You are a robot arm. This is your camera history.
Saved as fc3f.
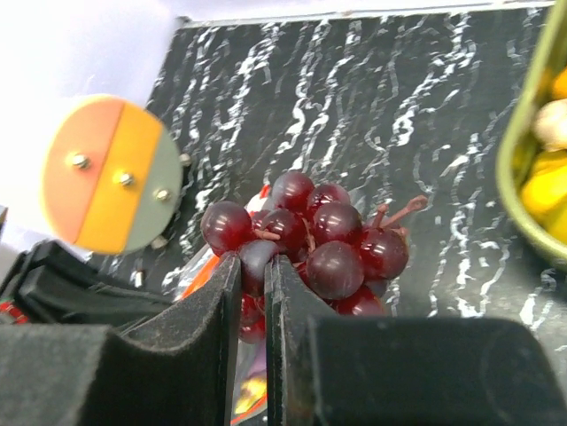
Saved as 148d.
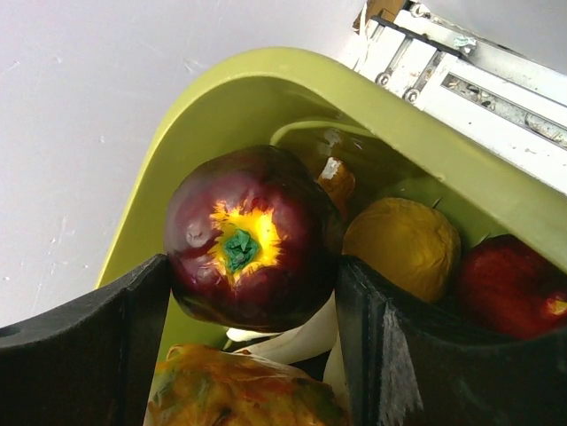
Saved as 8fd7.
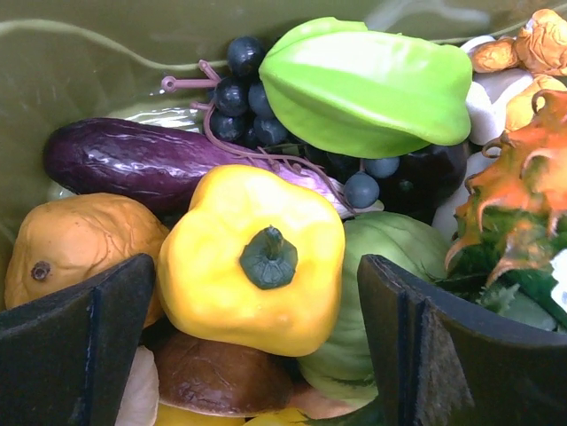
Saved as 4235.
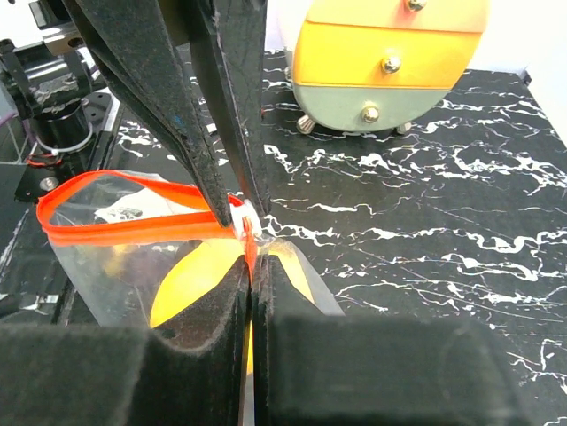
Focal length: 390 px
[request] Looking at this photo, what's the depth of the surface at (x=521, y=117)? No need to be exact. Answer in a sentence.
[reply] The estimated depth of the surface at (x=521, y=117) from the camera is 67 centimeters.
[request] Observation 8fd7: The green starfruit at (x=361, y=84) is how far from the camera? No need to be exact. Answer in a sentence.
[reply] In camera coordinates, the green starfruit at (x=361, y=84) has a depth of 15 centimeters.
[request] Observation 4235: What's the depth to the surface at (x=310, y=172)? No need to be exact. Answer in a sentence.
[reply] In camera coordinates, the surface at (x=310, y=172) has a depth of 52 centimeters.
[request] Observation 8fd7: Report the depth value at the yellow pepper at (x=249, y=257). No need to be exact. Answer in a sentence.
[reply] The range from the camera to the yellow pepper at (x=249, y=257) is 13 centimeters.
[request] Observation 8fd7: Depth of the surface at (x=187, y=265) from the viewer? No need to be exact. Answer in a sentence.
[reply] The image puts the surface at (x=187, y=265) at a depth of 13 centimeters.
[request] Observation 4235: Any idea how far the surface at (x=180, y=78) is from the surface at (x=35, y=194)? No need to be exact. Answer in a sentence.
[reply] The Euclidean distance from the surface at (x=180, y=78) to the surface at (x=35, y=194) measures 42 centimeters.
